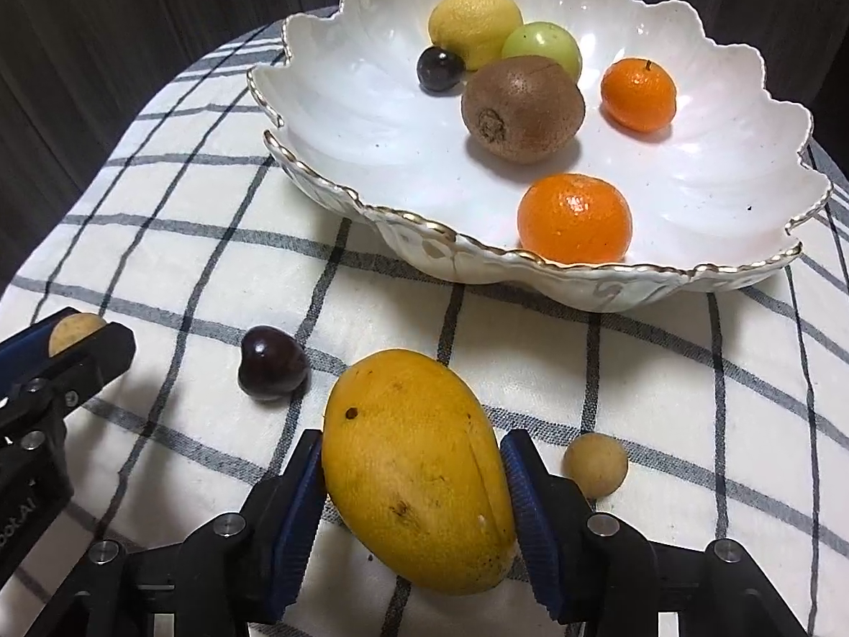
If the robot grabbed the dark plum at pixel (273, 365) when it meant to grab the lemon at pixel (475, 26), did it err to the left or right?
left
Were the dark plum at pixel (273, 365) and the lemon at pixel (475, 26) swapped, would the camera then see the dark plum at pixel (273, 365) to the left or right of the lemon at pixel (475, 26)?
right
